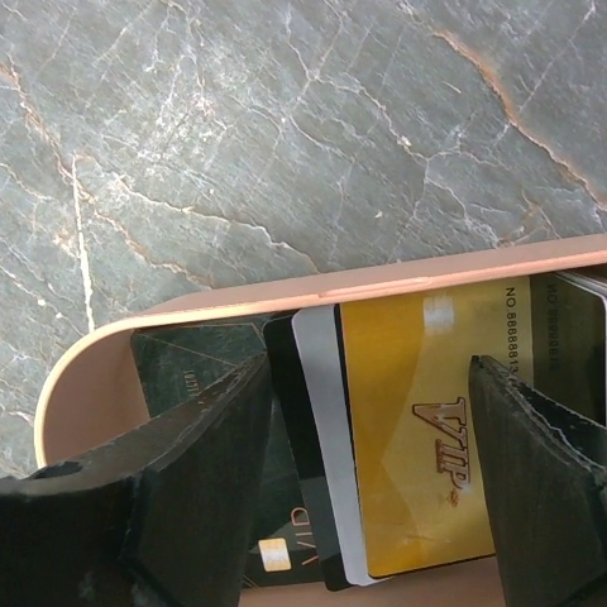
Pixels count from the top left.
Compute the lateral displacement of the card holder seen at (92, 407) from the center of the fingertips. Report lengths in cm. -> From here, 7.7 cm left.
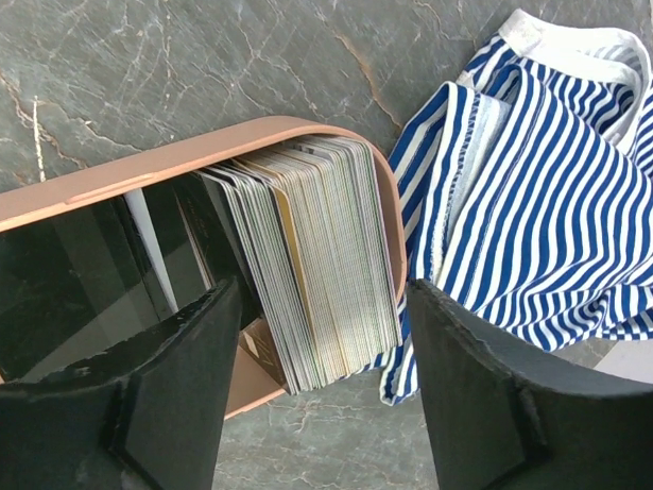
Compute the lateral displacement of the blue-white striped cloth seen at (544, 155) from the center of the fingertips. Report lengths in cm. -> From here, 10.7 cm right.
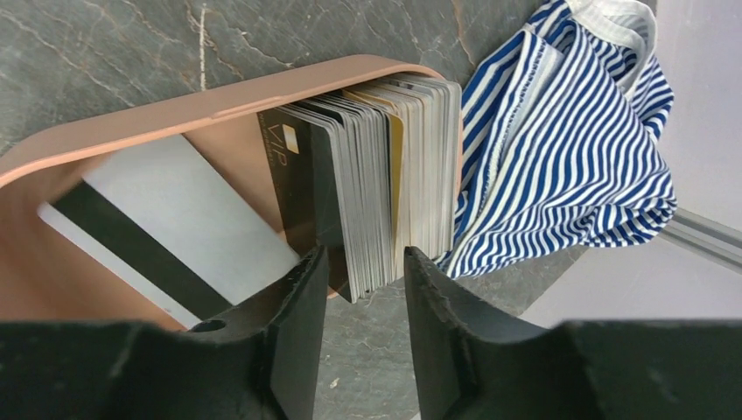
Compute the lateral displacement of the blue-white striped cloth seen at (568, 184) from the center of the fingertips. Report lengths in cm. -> From here, 13.3 cm right.
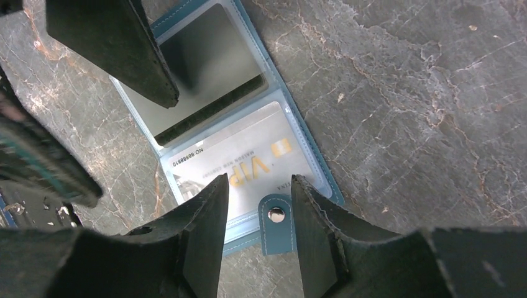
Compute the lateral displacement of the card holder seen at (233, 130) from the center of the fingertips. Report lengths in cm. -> From here, 1.6 cm left.
